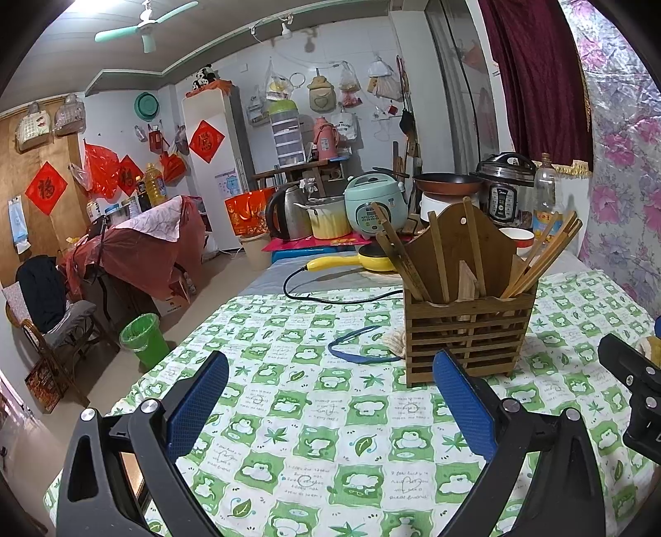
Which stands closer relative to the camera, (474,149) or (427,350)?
(427,350)

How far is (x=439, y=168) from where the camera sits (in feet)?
6.253

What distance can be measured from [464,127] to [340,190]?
1.282m

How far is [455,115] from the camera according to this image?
1658 mm

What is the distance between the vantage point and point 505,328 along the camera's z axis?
22.4 centimetres

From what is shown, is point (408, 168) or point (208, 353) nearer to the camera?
point (208, 353)

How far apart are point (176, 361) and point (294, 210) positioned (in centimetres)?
73.1

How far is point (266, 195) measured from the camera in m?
1.805

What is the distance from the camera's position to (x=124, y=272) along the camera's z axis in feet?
3.470

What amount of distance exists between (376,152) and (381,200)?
164.5 centimetres

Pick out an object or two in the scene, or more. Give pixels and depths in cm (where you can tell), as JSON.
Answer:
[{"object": "blue band", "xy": [359, 351]}, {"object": "desk", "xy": [314, 417], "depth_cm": 25.4}, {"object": "holder", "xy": [469, 331], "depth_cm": 23.0}, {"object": "black cord", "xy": [334, 302]}]

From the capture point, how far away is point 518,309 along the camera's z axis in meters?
0.207

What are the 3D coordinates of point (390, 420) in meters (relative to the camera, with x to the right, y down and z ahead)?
(0.062, 0.146, 0.235)

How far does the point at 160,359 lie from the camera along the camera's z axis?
109.5cm

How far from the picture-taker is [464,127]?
1.701 meters

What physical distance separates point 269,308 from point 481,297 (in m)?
0.416

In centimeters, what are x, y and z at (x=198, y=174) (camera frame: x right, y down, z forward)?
(-133.0, -106.8, 212.0)

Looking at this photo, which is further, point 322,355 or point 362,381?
point 322,355
